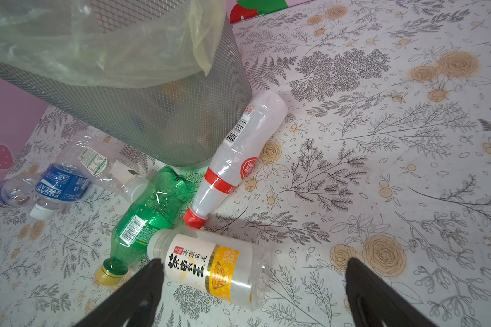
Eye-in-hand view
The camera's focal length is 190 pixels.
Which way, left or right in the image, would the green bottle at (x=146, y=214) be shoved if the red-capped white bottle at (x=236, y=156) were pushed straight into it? left
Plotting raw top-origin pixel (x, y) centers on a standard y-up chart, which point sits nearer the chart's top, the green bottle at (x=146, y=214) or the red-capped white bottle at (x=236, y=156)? the green bottle
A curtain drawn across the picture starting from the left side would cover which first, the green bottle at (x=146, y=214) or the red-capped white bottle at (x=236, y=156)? the green bottle
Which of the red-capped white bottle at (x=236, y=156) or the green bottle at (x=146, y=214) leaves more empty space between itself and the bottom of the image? the red-capped white bottle
